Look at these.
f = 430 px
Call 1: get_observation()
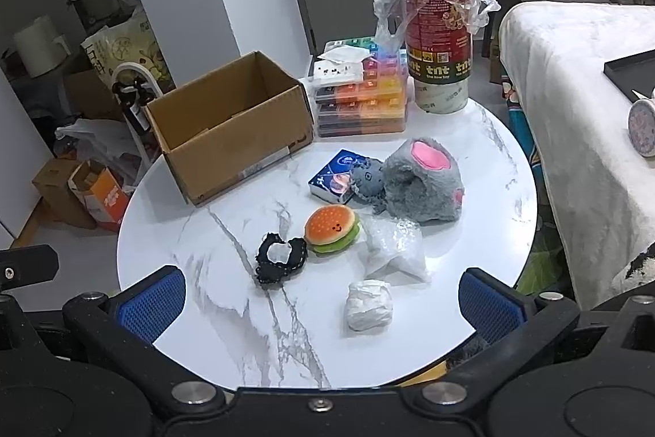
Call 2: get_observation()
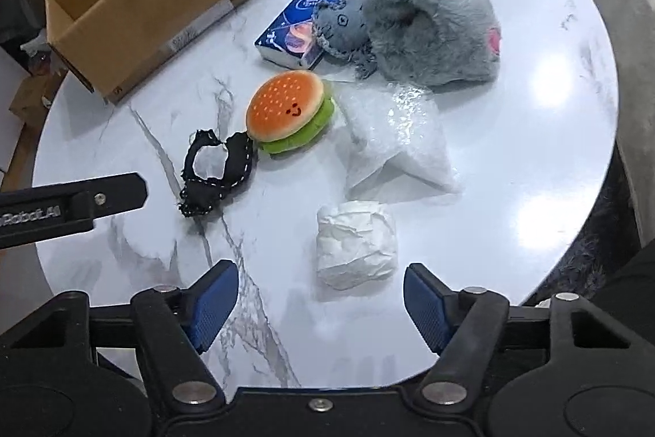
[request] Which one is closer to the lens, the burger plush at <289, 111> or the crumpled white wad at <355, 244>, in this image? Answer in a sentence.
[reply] In the comparison between the burger plush at <289, 111> and the crumpled white wad at <355, 244>, the closer to the camera is the crumpled white wad.
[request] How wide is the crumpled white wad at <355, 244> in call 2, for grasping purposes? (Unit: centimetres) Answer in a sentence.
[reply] The width of the crumpled white wad at <355, 244> in call 2 is 4.4 cm.
